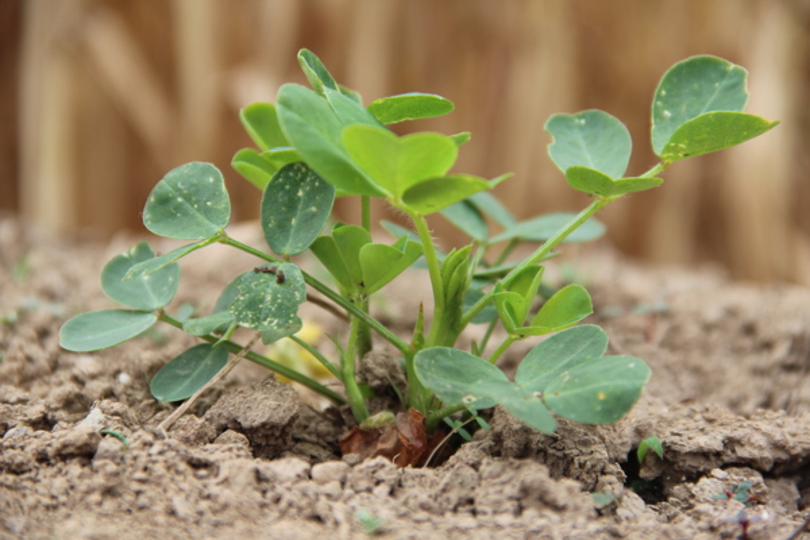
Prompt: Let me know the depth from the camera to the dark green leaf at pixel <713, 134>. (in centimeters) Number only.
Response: 27.6

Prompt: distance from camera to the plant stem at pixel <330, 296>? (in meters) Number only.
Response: 0.279

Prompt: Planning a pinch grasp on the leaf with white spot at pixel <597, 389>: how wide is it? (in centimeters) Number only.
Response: 1.3

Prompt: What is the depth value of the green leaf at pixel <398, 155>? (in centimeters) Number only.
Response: 24.9

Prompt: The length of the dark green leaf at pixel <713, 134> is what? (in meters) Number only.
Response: 0.027

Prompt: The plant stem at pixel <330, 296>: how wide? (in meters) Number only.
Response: 0.002

